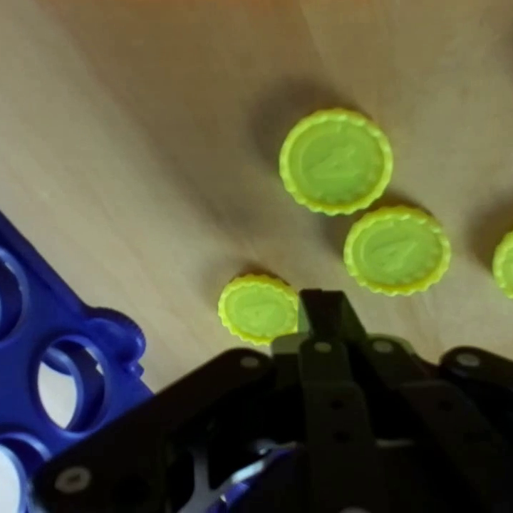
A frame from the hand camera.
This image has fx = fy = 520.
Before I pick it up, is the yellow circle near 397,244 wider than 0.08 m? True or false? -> False.
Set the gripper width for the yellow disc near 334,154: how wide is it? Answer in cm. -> 3.1
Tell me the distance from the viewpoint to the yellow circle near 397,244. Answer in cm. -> 15.9
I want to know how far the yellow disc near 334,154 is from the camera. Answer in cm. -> 14.7
